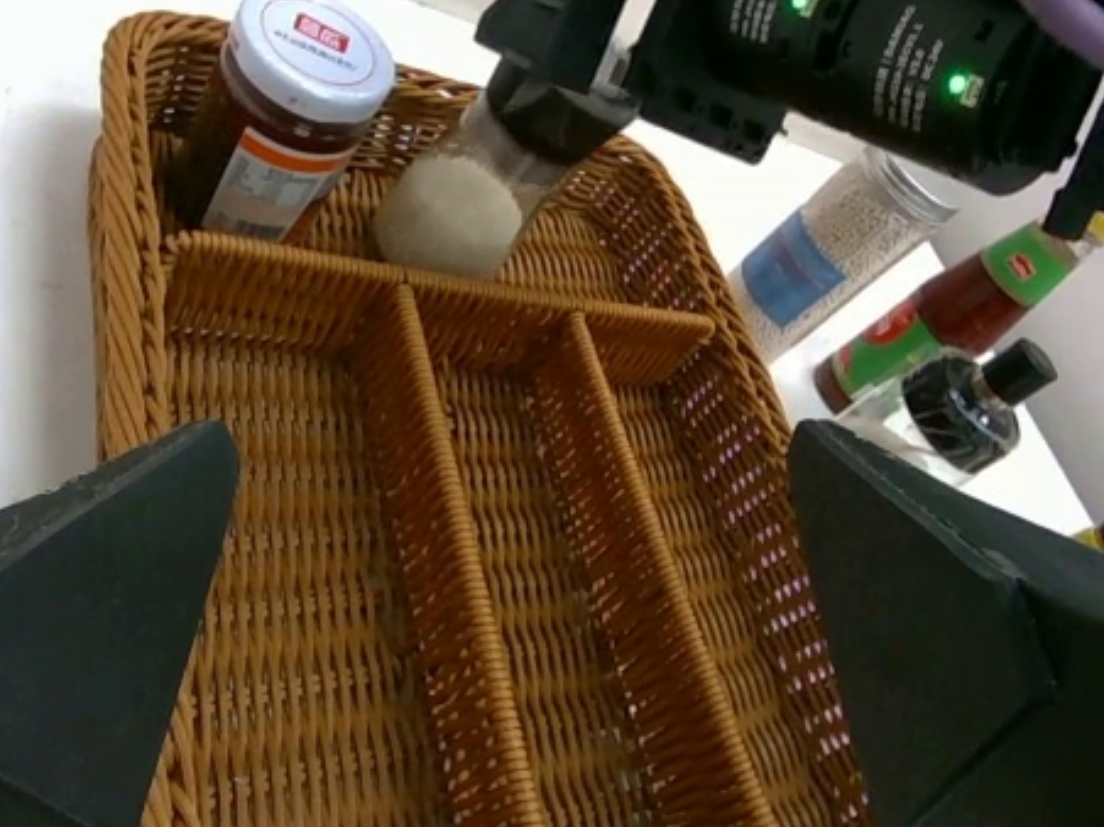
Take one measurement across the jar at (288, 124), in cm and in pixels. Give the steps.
Actual size ~ 5.8 cm
Edges: (206, 90), (353, 151)
Size in the image = sqrt((353 - 206)**2 + (151 - 90)**2) = 159 px
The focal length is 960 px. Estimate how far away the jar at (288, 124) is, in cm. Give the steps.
Depth = focal length * actual size / size in the image = 960 * 5.8 / 159 = 35.0 cm
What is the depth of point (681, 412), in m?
0.481
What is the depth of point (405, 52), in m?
0.571
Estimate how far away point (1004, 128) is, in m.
0.242
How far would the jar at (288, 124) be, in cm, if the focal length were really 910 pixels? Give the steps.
Depth = focal length * actual size / size in the image = 910 * 5.8 / 159 = 33.2 cm
